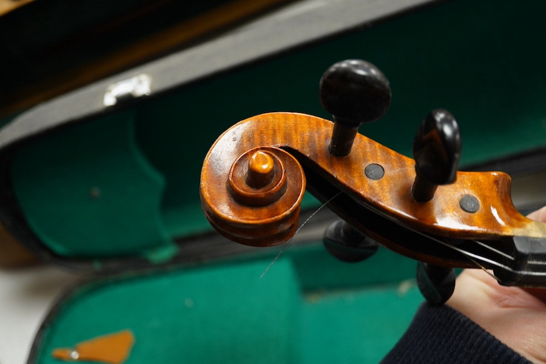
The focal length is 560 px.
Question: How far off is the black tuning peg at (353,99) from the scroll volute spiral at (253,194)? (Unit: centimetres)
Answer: approx. 4.8 cm

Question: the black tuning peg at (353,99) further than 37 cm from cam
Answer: no

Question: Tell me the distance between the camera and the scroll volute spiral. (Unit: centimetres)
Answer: approx. 19.7 cm

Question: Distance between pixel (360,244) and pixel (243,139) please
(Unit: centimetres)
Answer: approx. 7.9 cm

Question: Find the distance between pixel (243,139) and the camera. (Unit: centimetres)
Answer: approx. 22.2 cm

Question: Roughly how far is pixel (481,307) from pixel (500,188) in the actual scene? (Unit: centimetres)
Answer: approx. 9.4 cm

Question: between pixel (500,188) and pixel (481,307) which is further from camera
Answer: pixel (481,307)

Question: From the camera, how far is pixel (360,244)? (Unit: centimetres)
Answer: approx. 26.0 cm

